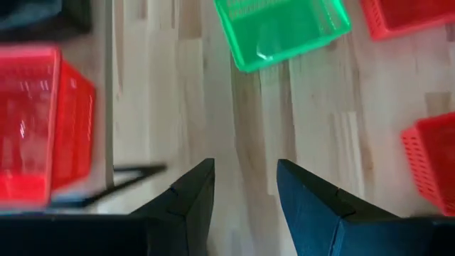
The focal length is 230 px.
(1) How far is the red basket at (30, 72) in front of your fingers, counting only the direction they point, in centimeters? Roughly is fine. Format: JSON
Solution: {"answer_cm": 11}
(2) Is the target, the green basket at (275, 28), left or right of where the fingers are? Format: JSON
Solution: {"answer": "right"}
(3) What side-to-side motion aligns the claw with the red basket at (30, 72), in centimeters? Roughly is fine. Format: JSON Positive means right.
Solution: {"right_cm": -19}
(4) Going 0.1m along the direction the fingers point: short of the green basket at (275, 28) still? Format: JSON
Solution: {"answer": true}
